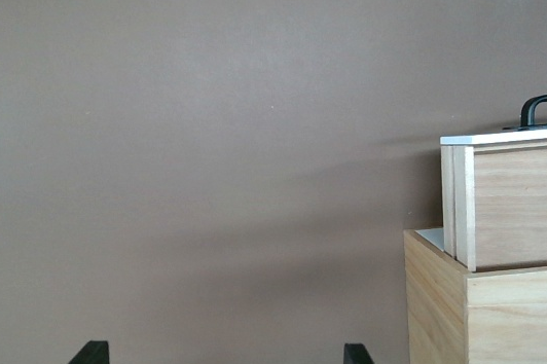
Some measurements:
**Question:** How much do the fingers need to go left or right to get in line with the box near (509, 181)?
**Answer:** Right by 29.9 centimetres.

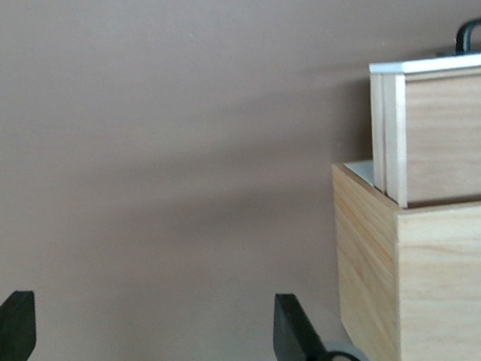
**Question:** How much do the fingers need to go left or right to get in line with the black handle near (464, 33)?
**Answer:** Right by 30.3 centimetres.

